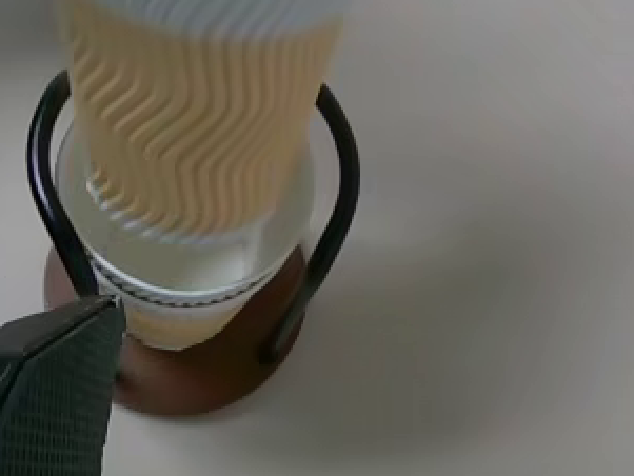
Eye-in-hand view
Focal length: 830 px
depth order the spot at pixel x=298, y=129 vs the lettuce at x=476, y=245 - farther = lettuce not found
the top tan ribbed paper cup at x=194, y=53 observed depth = 164 mm
